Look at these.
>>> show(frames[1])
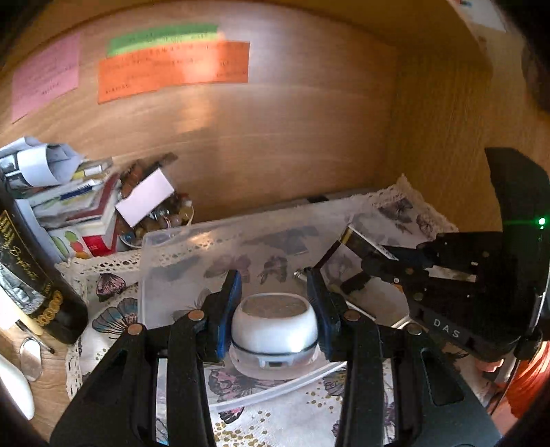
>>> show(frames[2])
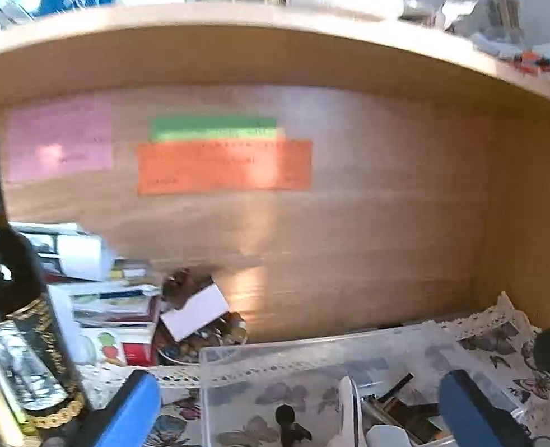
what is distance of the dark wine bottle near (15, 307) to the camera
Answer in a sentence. Looking through the camera, the dark wine bottle near (15, 307) is about 19.3 cm away.
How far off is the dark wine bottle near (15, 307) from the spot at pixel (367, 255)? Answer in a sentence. The straight-line distance between the spot at pixel (367, 255) and the dark wine bottle near (15, 307) is 41.8 cm.
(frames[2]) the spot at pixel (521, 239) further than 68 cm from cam no
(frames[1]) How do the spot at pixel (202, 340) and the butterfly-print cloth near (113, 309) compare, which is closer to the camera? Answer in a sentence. Comparing how far the spot at pixel (202, 340) and the butterfly-print cloth near (113, 309) are from the camera, the nearer is the spot at pixel (202, 340).
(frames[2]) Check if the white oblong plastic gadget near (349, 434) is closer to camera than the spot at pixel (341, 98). yes
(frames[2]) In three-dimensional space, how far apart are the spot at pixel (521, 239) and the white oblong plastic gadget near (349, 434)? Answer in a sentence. The spot at pixel (521, 239) and the white oblong plastic gadget near (349, 434) are 38.9 cm apart.
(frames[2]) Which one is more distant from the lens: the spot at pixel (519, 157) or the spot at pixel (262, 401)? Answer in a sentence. Of the two, the spot at pixel (519, 157) and the spot at pixel (262, 401), the farther is the spot at pixel (519, 157).
